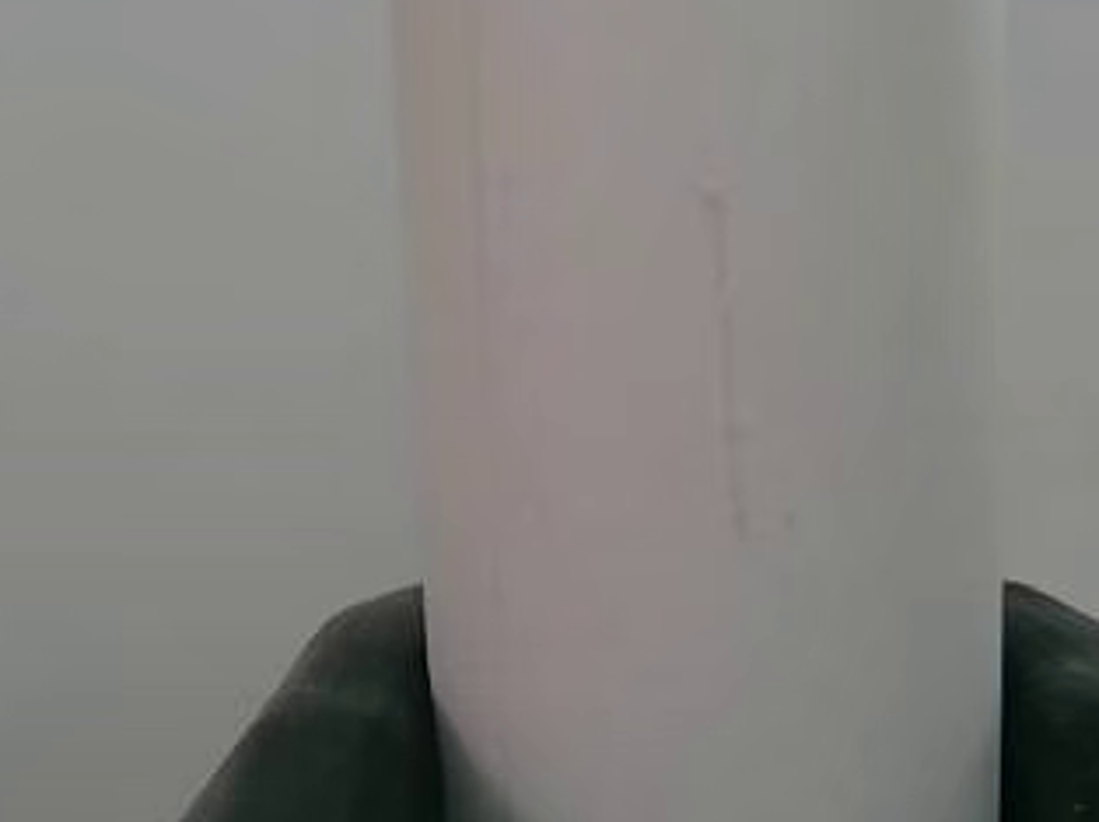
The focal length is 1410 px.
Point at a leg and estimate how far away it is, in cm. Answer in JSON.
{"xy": [715, 589], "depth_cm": 6.8}
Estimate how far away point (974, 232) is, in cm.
7.3
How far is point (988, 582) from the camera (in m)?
0.07
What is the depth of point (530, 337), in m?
0.07
